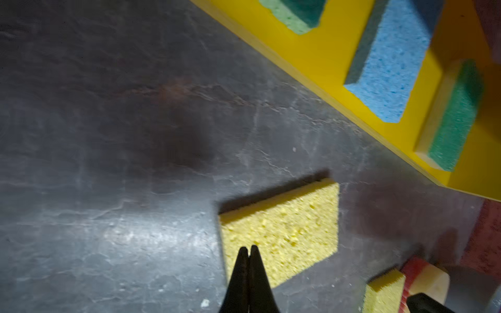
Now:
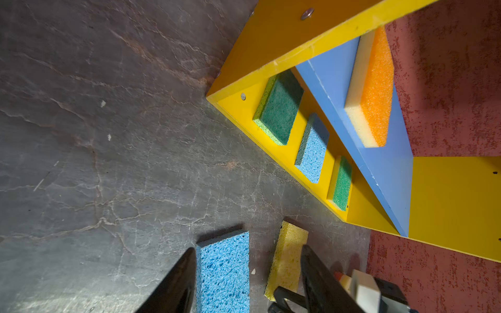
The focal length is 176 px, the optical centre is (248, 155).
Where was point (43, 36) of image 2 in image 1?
out of view
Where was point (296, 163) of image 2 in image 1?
[348, 79]
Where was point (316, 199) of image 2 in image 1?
[390, 153]
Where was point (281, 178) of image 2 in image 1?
[311, 117]
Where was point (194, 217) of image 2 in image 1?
[91, 208]
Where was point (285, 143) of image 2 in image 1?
[315, 23]
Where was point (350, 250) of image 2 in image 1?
[443, 225]
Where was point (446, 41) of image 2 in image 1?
out of view
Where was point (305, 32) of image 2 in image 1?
out of view
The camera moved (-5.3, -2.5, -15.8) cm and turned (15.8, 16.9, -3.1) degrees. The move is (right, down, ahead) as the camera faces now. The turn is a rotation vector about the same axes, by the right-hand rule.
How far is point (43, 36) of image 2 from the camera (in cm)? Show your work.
In image 1: out of view, so can't triangulate
Estimated depth ≈ 14.0 cm
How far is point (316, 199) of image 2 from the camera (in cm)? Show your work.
In image 1: (390, 153)
Lens distortion: small
Corrected for the turn = (390, 153) rotated by (-15.8, -16.9, 3.1) degrees = (321, 205)
Shift in y = 205 − 199 = 6 px, too small to triangulate
Estimated depth ≈ 42.0 cm
